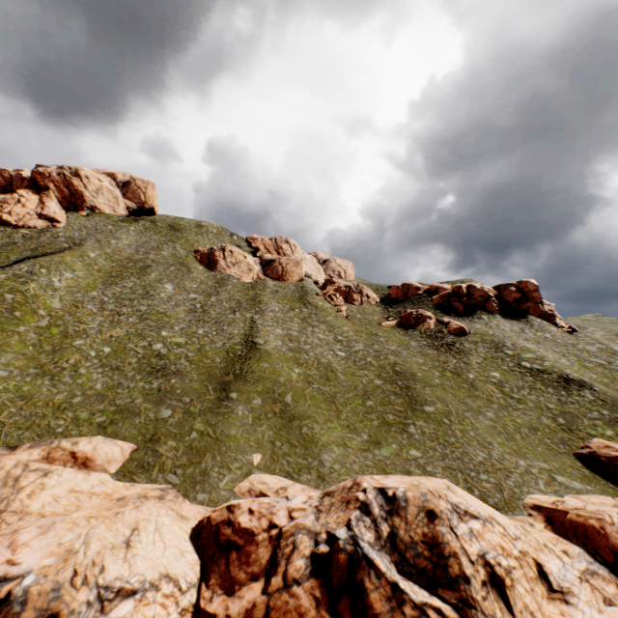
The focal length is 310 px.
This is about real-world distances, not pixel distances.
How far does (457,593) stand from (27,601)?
55.3ft

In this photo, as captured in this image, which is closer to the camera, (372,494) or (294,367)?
(372,494)

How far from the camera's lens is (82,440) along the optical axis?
2359 cm

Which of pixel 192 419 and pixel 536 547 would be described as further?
pixel 192 419

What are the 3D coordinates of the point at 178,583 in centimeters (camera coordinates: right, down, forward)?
(-611, 1284, 1444)

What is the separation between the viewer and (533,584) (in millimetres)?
14836

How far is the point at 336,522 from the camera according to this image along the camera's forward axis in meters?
15.6

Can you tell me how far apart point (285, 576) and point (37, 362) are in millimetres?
34832

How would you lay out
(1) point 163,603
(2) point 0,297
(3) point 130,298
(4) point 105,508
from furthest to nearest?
(3) point 130,298
(2) point 0,297
(4) point 105,508
(1) point 163,603

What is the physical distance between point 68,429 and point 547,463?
42.4 meters

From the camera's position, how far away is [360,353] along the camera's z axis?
4572 cm

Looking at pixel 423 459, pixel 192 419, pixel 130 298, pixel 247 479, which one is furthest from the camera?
pixel 130 298

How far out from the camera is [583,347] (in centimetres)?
5012

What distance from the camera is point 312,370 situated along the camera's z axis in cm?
3919

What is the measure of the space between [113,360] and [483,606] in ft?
128

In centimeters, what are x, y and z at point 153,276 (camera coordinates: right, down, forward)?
(-2870, -595, 5688)

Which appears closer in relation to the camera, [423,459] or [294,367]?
[423,459]

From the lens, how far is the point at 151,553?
47.5ft

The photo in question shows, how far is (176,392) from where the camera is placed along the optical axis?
32625mm

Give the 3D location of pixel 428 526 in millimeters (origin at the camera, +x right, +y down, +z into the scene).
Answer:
(5870, 10719, 15211)

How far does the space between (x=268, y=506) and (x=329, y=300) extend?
46.4 m

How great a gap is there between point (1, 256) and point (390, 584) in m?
73.3

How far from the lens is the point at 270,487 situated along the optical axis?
22.8 meters
